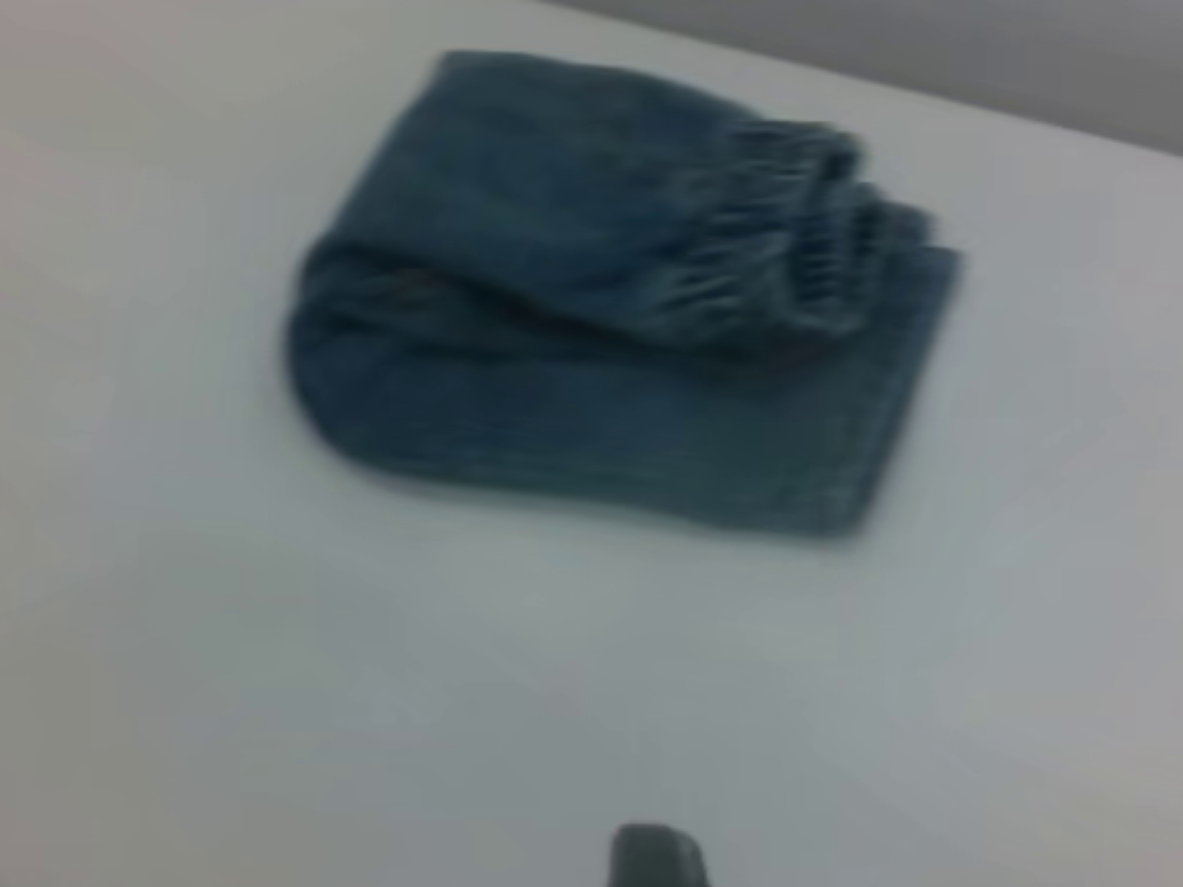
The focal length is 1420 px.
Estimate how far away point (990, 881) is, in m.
0.49
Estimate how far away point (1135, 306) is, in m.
0.67
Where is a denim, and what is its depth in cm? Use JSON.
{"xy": [593, 283], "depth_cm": 61.0}
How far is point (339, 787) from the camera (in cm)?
51.2
